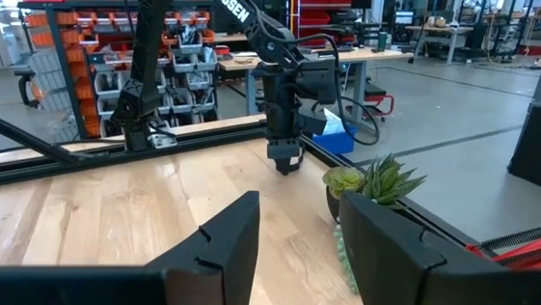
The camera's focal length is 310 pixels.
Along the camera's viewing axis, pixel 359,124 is 307 centimeters out.
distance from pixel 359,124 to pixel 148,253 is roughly 287 centimeters
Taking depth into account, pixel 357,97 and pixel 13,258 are 305 centimeters apart.
